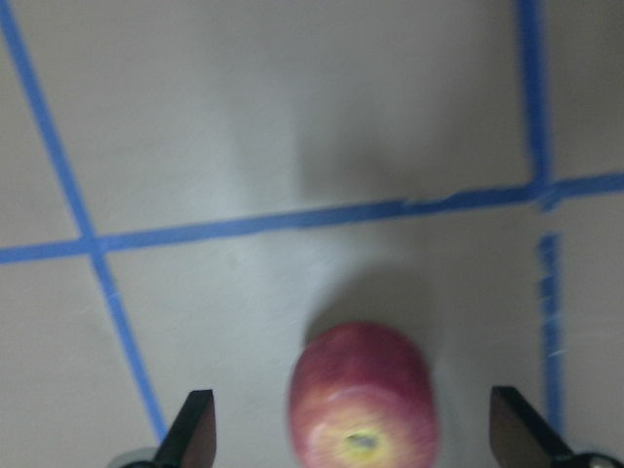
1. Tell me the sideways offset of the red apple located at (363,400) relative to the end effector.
0.8 centimetres to the right.
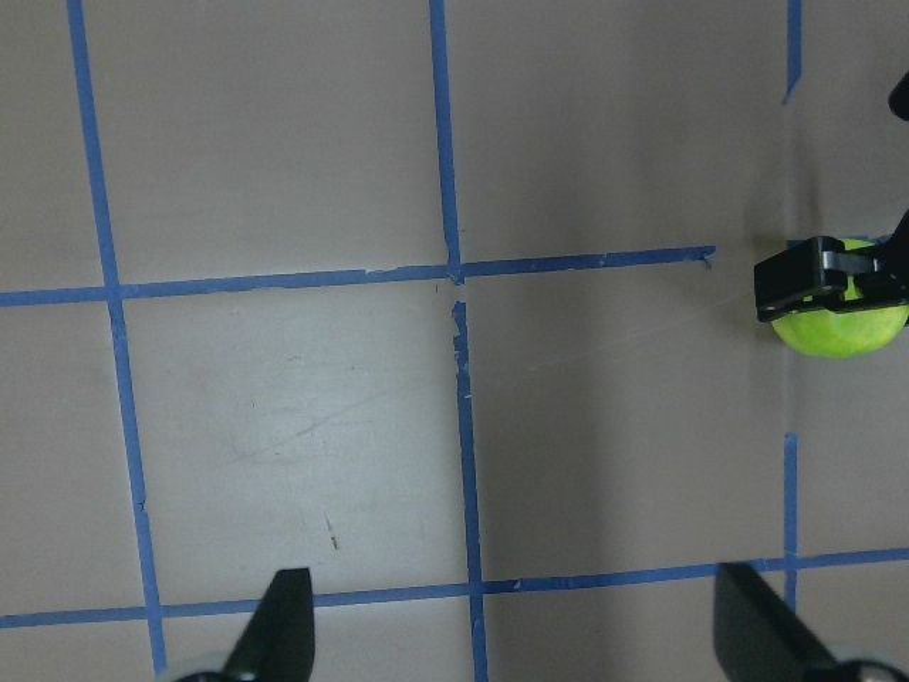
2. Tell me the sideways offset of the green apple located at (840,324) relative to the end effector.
22.5 centimetres to the right.
